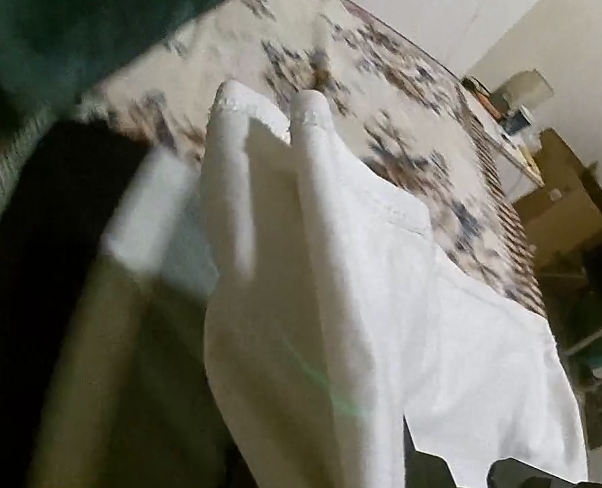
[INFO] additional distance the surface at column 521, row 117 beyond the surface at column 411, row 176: 61.9 cm
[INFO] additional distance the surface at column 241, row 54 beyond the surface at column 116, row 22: 24.7 cm
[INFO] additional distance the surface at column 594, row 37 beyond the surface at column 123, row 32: 78.6 cm
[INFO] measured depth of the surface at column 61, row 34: 27.4 cm
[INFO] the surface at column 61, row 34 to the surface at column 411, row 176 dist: 54.2 cm
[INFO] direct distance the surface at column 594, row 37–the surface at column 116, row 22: 158.8 cm
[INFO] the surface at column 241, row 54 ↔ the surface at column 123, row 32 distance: 25.7 cm
